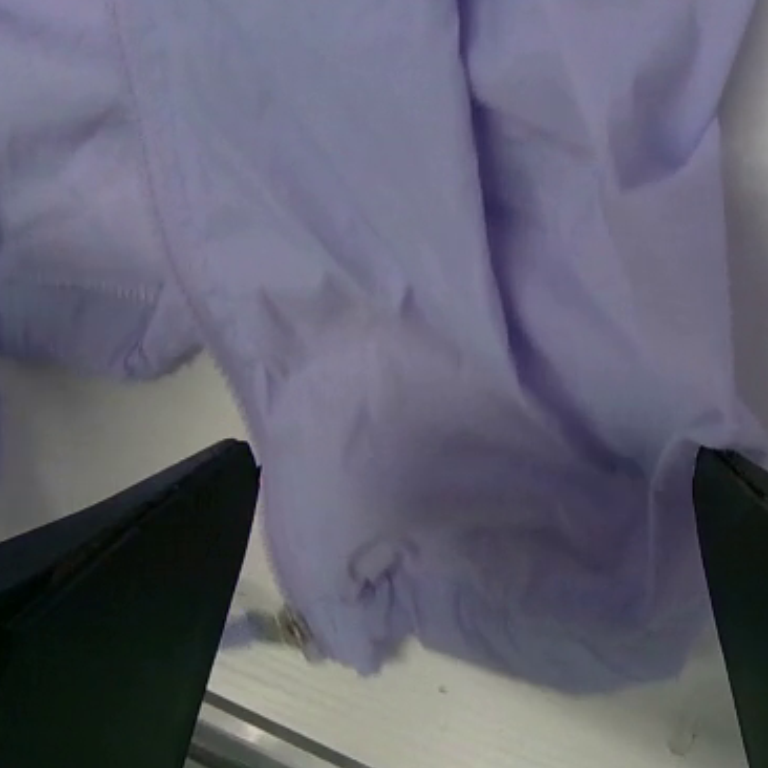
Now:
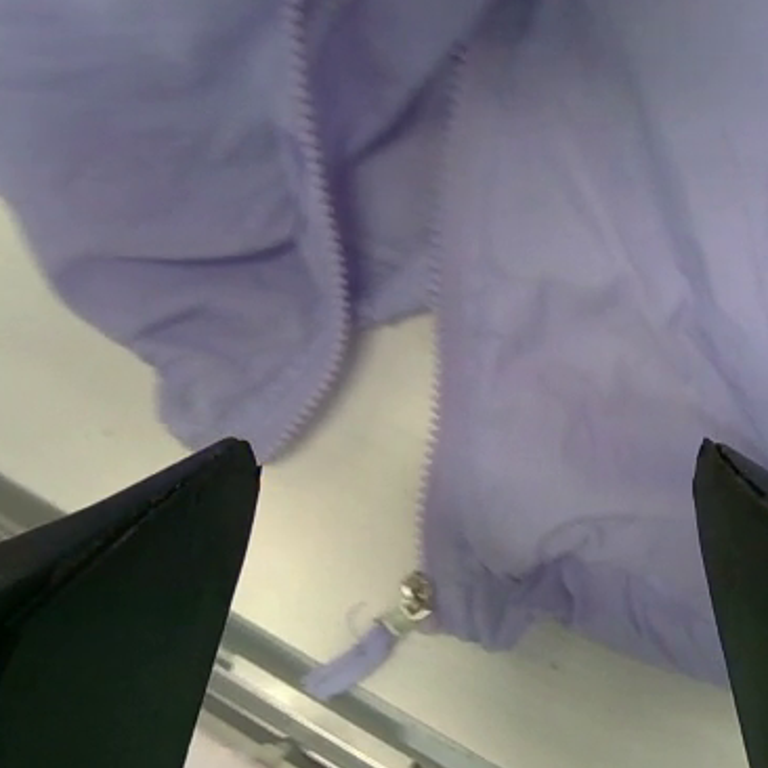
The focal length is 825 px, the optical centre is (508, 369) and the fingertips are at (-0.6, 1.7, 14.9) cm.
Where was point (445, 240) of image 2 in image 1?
[181, 271]
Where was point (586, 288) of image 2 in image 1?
[305, 293]
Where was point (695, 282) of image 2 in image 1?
[408, 263]
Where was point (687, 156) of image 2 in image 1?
[331, 134]
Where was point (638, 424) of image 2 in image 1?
[422, 423]
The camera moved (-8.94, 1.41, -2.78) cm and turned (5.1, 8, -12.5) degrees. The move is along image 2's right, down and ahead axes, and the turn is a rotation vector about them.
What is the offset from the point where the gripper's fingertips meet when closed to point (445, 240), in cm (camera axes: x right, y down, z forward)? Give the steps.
In image 1: (181, 271)
Lens distortion: small
Without the rotation = (181, 271) rotated by (-5.1, -8, 12.5) degrees = (68, 255)
Shift in x = 68 - 445 = -377 px
Pixels from centre = 68 - 508 = -440 px
Depth = (focal length * move right - pixels from centre * move ahead) / shift = (825 * (-8.94) - (-440) * (-2.78)) / (-377) = (-7375.5 - 1223.2) / (-377) = -8598.7 / (-377) = 22.8 cm
Right of the camera = (x - centre x) * depth / focal length = (445 - 508) * 22.8 / 825 = -1.7 cm
Down from the camera = (y - centre y) * depth / focal length = (240 - 369) * 22.8 / 825 = -3.6 cm
From the fingertips = (right, down, depth) - fingertips = (-1.7, -3.6, 22.8) - (-0.6, 1.7, 14.9) = (-1.1, -5.3, 7.9) cm
Between the fingers? no
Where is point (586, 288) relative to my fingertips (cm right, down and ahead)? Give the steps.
In image 1: (305, 293)
Lens distortion: small
Without the rotation = (305, 293) rotated by (-5.1, -8, 12.5) degrees = (195, 308)
Shift in x = 195 - 586 = -391 px
Pixels from centre = 195 - 508 = -313 px
Depth = (focal length * move right - pixels from centre * move ahead) / shift = (825 * (-8.94) - (-313) * (-2.78)) / (-391) = (-7375.5 - 870.14) / (-391) = -8245.64 / (-391) = 21.1 cm
Right of the camera = (x - centre x) * depth / focal length = (586 - 508) * 21.1 / 825 = 2.0 cm
Down from the camera = (y - centre y) * depth / focal length = (288 - 369) * 21.1 / 825 = -2.1 cm
From the fingertips = (right, down, depth) - fingertips = (2.0, -2.1, 21.1) - (-0.6, 1.7, 14.9) = (2.6, -3.8, 6.2) cm
Between the fingers? no
